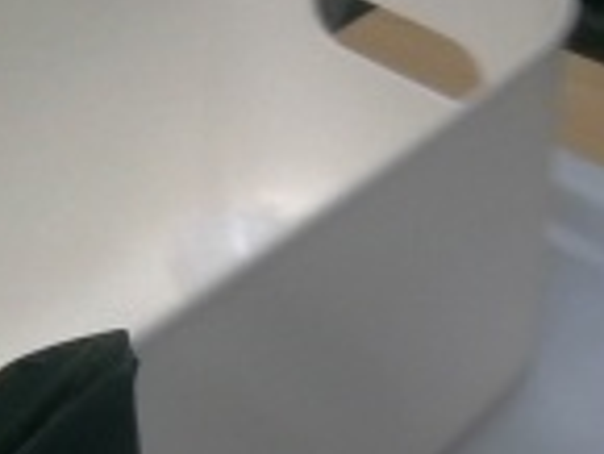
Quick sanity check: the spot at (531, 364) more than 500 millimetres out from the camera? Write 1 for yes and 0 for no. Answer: 0
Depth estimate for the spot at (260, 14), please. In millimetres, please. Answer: The camera is 366 millimetres from the spot at (260, 14).
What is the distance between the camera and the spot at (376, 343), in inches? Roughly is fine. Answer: The depth is 9 inches.
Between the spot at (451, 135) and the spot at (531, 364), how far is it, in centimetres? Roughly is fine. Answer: ~15 centimetres
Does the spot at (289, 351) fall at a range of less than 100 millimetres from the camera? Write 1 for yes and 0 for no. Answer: 0
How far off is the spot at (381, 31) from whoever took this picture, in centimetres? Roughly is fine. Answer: It's roughly 56 centimetres from the lens.
